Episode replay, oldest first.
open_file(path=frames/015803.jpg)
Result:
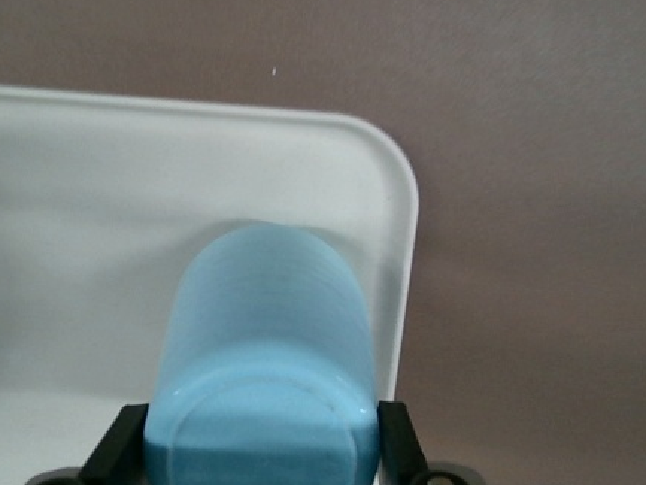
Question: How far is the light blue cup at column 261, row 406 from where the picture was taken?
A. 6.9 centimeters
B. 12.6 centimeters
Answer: B

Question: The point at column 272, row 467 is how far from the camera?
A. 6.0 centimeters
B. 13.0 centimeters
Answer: B

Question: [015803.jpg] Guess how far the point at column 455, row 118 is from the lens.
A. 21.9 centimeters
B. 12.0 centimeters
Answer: A

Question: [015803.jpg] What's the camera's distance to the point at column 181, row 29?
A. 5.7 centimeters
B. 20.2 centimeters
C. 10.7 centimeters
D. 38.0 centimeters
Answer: B

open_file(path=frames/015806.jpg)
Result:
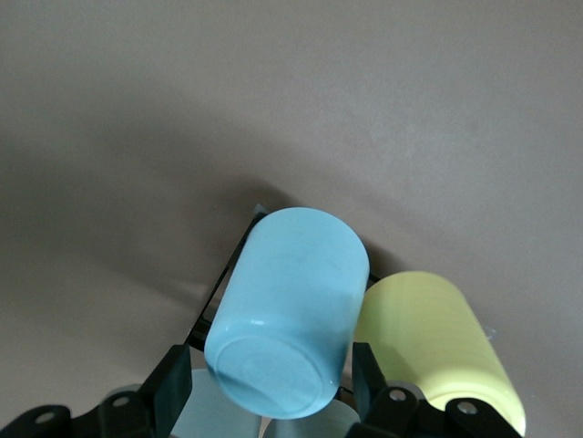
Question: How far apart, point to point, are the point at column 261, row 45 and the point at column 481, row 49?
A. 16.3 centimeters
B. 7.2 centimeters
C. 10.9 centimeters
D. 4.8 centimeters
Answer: A

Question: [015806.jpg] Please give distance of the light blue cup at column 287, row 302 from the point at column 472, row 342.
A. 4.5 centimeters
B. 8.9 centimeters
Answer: B

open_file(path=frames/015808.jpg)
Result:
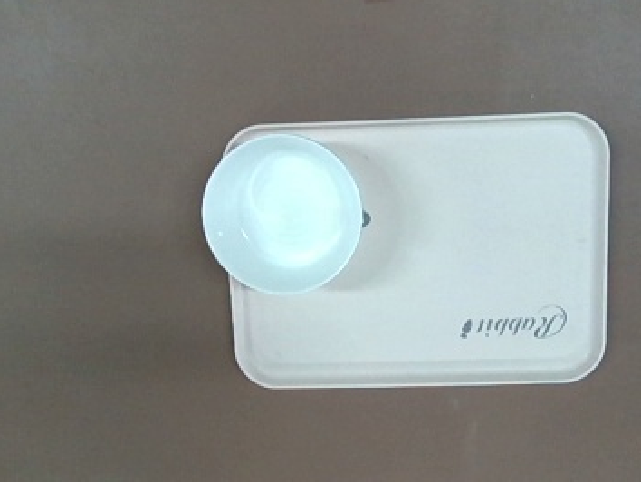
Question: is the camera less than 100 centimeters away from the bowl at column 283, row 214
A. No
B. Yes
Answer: B

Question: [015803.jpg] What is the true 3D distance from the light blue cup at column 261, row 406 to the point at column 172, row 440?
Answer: 2.1 centimeters.

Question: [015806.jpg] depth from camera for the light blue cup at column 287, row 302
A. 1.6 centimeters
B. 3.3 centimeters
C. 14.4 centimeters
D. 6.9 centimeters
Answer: C

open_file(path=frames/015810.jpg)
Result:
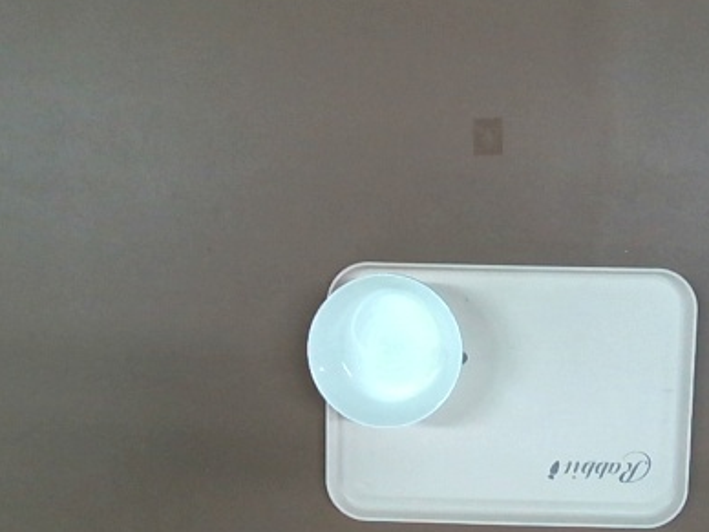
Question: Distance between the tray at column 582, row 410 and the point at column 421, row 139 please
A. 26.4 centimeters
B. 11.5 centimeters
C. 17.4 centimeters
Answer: A

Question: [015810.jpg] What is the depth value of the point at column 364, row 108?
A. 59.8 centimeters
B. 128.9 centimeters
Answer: A

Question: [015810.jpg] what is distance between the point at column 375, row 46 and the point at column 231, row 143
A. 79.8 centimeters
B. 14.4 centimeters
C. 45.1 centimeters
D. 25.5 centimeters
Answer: B

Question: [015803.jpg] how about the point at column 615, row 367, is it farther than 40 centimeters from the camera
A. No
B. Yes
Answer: A

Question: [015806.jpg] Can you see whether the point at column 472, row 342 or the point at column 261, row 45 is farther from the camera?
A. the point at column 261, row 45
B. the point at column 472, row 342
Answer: A

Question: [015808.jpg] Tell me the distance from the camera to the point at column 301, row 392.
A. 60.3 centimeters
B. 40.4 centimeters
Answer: A

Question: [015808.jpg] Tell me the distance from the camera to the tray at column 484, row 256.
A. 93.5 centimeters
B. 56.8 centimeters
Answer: B

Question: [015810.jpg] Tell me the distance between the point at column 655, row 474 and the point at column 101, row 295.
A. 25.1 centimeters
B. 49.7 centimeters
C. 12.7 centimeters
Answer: B

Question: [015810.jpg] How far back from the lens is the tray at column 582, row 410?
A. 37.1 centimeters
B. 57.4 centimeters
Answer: B

